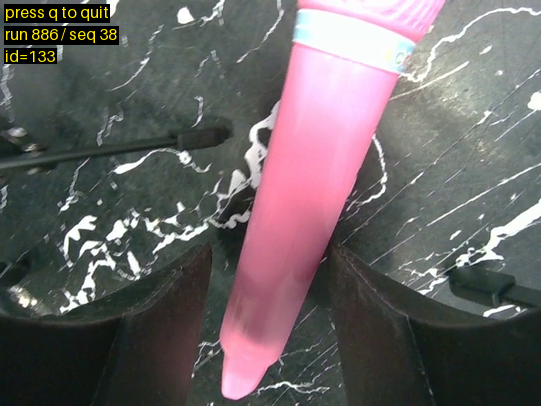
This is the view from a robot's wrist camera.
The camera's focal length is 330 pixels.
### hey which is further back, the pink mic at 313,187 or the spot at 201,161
The spot at 201,161

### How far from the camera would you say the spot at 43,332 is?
4.3 centimetres

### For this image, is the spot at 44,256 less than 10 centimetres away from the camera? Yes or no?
No

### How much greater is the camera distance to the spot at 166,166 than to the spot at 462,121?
3.3 centimetres

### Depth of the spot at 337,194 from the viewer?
11.4 centimetres

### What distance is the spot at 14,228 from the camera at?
19.3 centimetres

